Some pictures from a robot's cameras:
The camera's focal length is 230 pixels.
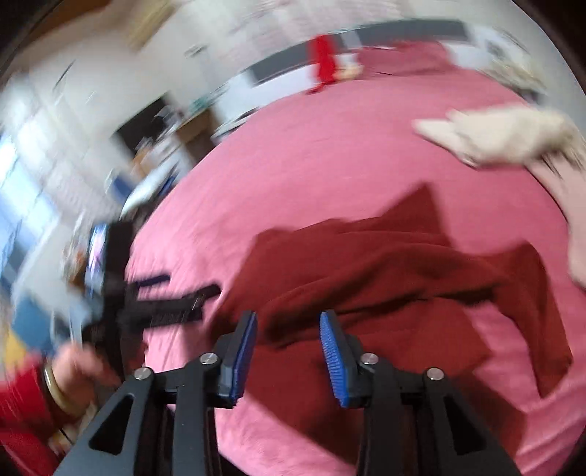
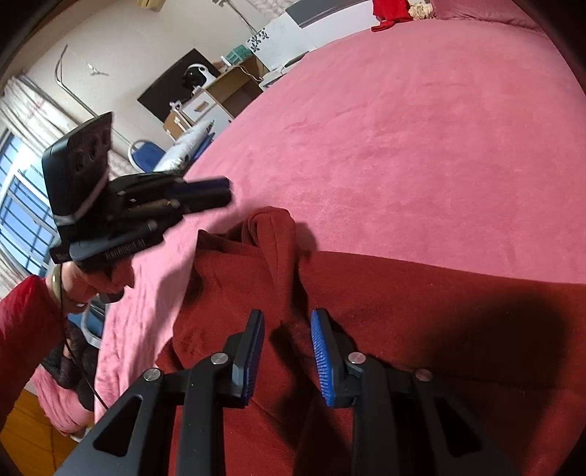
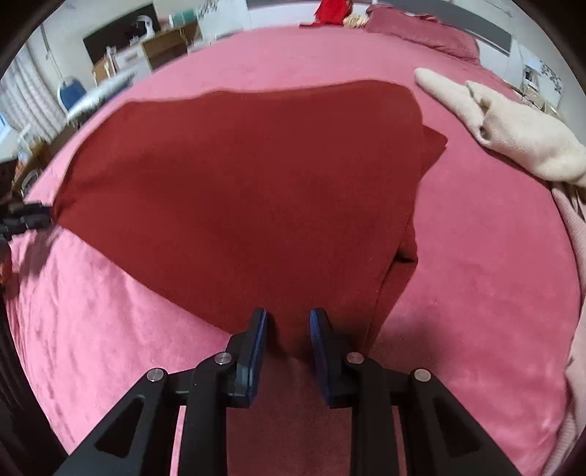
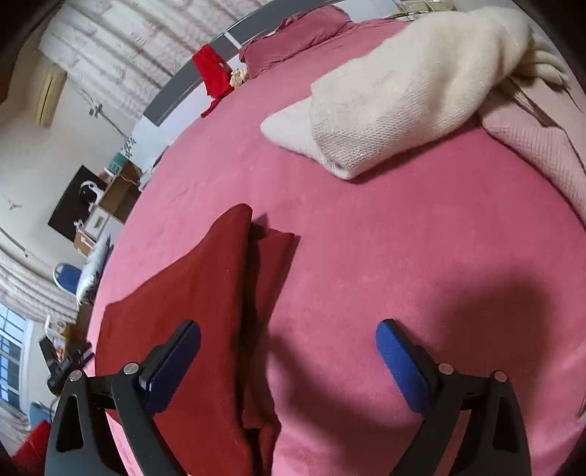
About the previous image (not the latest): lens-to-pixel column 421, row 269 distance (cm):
11.1
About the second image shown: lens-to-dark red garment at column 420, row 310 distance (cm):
8.6
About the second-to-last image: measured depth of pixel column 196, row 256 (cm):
12.2
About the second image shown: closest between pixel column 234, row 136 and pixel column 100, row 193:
pixel column 100, row 193
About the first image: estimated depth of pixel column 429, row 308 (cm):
16.2
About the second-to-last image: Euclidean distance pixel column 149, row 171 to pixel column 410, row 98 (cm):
26.7
